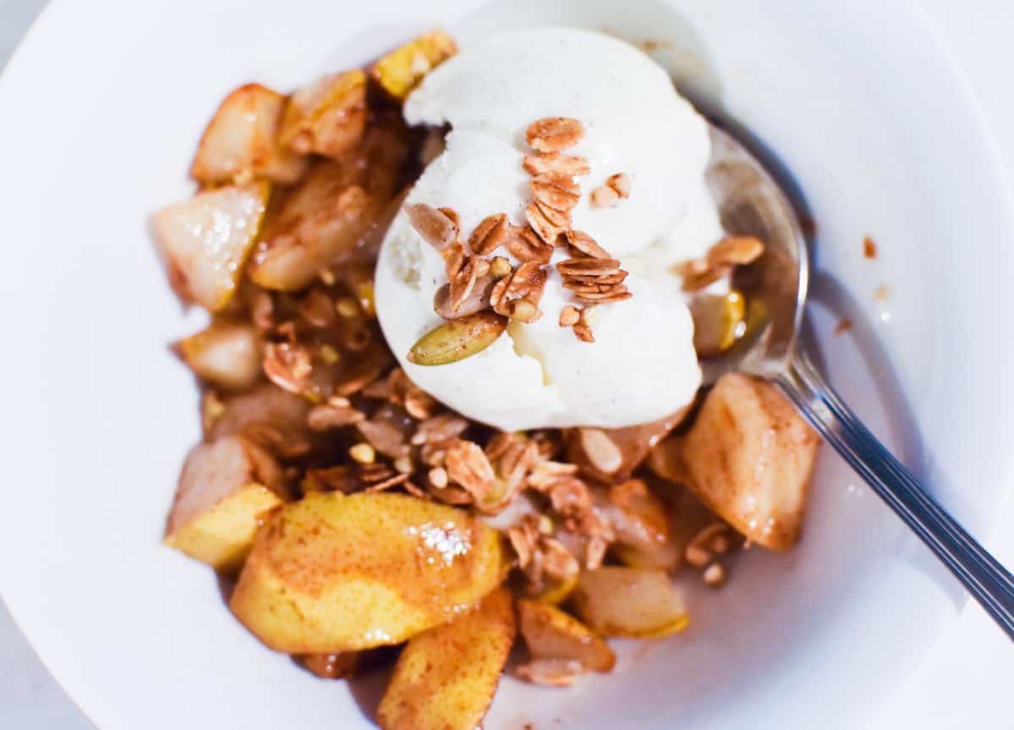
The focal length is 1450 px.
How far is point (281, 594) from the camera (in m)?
0.227
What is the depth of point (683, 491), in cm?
25.2
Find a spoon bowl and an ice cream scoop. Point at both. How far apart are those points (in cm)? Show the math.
Spoon bowl: at (770, 271), depth ≈ 24.4 cm
Ice cream scoop: at (626, 228), depth ≈ 22.9 cm
Gap in the image plane ≈ 2.6 cm
Depth gap = 24.4 − 22.9 = 1.5 cm
Distance = √(gap in the image plane² + depth gap²) = √(2.6² + 1.5²) = 3.0 cm
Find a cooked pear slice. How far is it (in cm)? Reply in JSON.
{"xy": [363, 571], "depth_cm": 22.8}
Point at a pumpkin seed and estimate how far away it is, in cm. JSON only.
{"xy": [457, 338], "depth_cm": 21.5}
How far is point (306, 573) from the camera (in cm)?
22.7
